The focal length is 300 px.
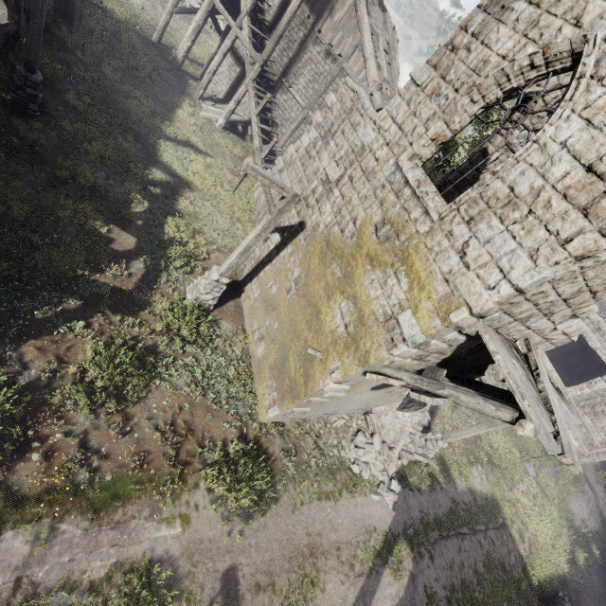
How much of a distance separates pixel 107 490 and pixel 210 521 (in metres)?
2.27

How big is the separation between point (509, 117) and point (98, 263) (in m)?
12.8

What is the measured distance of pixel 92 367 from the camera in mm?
6727

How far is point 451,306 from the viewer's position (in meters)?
5.54

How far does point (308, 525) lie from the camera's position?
315 inches

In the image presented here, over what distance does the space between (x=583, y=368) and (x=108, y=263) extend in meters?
29.5

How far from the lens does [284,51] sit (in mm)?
17672

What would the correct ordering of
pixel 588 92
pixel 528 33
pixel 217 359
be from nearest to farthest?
pixel 588 92
pixel 528 33
pixel 217 359

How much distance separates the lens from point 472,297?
525 centimetres

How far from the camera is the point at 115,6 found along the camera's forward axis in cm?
1714

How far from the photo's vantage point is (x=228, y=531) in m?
6.82

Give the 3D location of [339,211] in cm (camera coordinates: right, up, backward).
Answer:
(100, 252, -834)

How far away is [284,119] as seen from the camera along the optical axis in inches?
738

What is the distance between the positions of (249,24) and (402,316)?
1882cm

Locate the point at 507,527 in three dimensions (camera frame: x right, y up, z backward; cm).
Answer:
(882, -967, -1303)

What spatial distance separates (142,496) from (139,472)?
47 centimetres

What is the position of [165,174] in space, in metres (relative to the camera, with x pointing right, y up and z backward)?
(-5.92, 5.51, -13.02)

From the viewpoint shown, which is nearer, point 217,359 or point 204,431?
point 204,431

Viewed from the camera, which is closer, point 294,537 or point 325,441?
point 294,537

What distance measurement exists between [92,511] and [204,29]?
32.7 meters

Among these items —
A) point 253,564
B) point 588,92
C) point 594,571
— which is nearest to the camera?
point 588,92

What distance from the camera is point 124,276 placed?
360 inches

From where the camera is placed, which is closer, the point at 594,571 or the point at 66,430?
the point at 66,430
